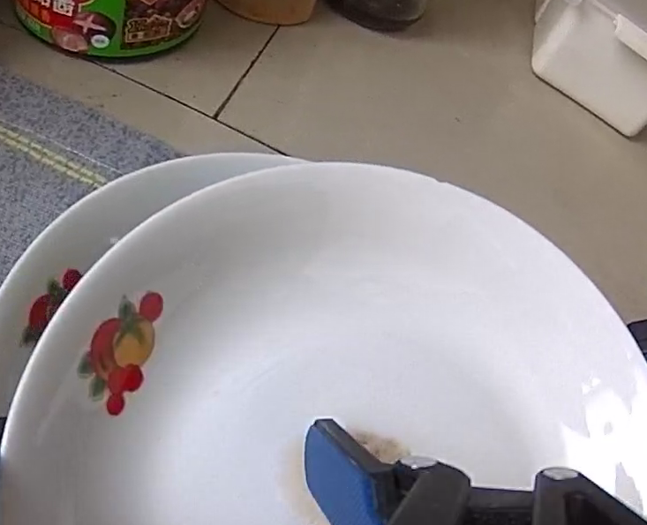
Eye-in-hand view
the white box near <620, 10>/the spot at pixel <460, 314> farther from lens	The white box near <620, 10>
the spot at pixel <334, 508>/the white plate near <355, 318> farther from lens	The white plate near <355, 318>
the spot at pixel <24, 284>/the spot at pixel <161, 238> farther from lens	The spot at pixel <24, 284>
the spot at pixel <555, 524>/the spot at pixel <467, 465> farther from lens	The spot at pixel <467, 465>
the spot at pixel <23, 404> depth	11.7 cm
